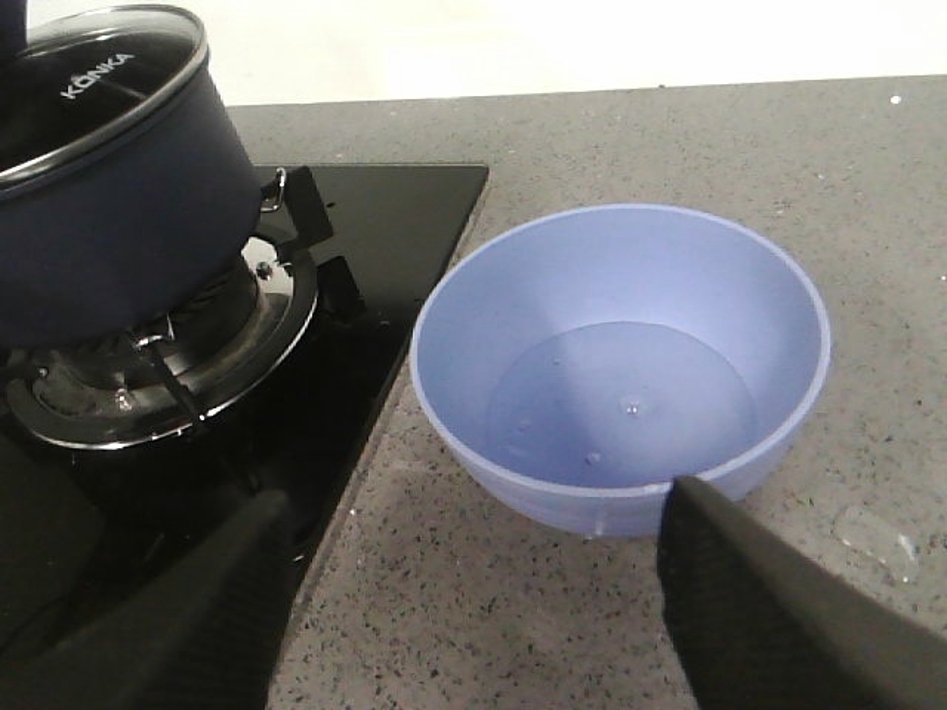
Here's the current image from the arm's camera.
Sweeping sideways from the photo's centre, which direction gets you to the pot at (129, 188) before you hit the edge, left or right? left
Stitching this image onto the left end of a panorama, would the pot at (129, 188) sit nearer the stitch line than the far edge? no
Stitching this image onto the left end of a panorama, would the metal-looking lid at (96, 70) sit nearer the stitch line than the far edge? no
